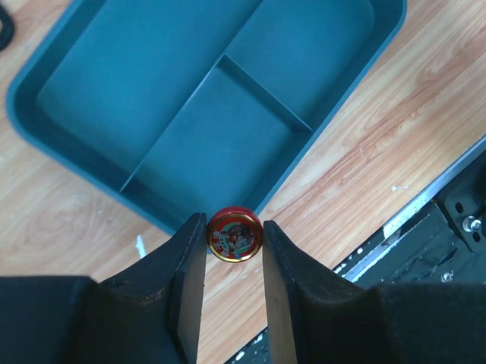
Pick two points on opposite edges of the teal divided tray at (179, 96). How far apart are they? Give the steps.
True size: about 18.5 cm
Edges: (10, 116), (332, 116)
Apparent size = 332 - 10 = 322 px
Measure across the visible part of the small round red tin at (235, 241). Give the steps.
True size: about 2.4 cm
Edges: (235, 206), (235, 262)
Apparent size = 262 - 206 = 56 px
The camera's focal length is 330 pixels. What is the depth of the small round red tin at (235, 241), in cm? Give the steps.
Distance = focal length * true size / apparent size = 330 * 2.4 / 56 = 14.1 cm
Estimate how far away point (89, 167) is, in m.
0.194
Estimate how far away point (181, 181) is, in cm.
22.5
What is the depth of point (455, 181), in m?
0.273
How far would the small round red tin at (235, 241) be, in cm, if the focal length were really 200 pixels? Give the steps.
Distance = focal length * true size / apparent size = 200 * 2.4 / 56 = 8.6 cm
